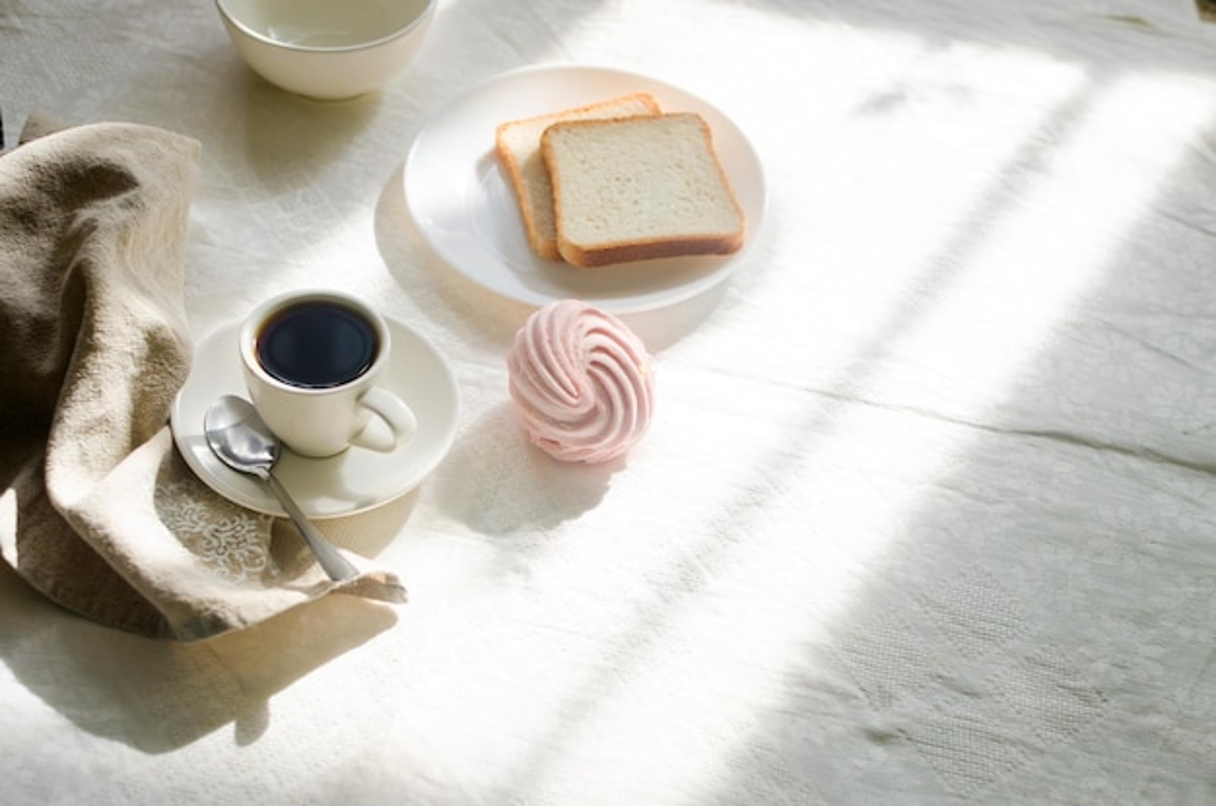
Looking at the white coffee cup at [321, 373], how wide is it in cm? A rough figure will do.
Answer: 7 centimeters
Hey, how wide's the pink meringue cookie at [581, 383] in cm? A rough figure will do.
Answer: 7 centimeters
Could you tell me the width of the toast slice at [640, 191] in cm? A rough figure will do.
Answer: 11 centimeters
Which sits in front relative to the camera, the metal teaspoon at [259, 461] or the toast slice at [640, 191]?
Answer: the metal teaspoon
